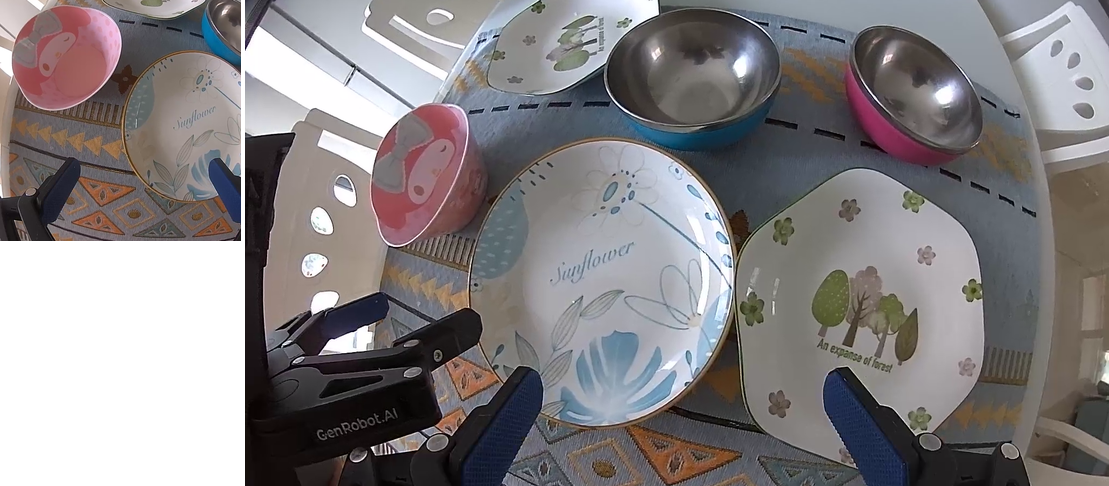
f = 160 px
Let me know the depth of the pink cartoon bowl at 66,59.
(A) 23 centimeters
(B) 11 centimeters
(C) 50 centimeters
A
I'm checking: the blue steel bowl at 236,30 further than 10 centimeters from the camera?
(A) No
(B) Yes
B
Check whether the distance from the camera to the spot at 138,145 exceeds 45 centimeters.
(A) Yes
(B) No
B
